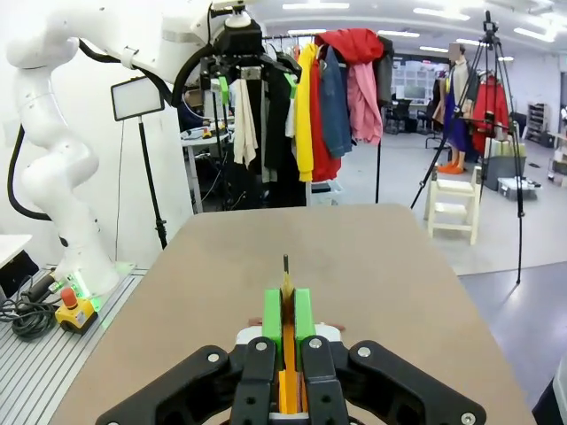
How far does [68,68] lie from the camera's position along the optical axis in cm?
115.6

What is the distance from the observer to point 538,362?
1.198 meters

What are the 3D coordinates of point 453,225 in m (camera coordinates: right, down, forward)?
(1.451, 0.041, 2.496)

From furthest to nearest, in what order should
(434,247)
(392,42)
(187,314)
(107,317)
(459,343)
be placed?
(392,42) → (107,317) → (434,247) → (187,314) → (459,343)

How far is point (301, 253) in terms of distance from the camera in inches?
25.65

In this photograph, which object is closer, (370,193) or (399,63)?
(370,193)

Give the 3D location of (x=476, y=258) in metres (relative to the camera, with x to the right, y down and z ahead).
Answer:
(1.472, 0.294, 2.146)

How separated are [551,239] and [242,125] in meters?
2.829

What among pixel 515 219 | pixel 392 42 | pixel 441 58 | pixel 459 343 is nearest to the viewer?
pixel 459 343

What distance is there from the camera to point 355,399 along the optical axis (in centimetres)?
10.0

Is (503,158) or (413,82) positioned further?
(413,82)

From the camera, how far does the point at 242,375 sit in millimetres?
95

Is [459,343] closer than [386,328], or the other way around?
[459,343]

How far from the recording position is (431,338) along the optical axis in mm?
402

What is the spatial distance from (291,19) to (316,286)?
19.891 ft

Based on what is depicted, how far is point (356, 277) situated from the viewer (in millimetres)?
561

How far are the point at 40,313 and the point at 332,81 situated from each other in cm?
166.9

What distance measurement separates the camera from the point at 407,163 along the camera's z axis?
171.49 inches

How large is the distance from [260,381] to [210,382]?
18 mm

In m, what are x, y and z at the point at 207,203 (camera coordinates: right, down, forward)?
(-0.821, -0.188, 3.430)

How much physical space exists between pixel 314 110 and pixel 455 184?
1.428 metres

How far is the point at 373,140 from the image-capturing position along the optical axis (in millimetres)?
1836

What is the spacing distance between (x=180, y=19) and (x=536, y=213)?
12.116ft
